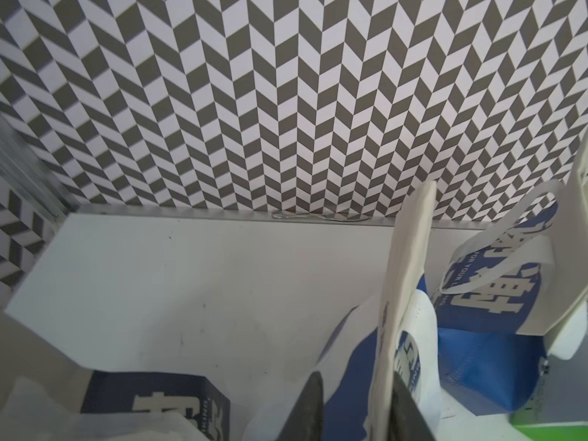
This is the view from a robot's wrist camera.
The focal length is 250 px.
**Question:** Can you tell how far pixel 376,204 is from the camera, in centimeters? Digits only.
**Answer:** 46.6

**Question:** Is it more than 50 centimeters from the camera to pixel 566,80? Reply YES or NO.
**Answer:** NO

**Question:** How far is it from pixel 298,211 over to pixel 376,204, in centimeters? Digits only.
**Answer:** 15.0

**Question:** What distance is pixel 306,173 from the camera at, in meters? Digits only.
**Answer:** 0.429

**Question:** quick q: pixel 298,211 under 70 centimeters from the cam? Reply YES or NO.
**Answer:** YES

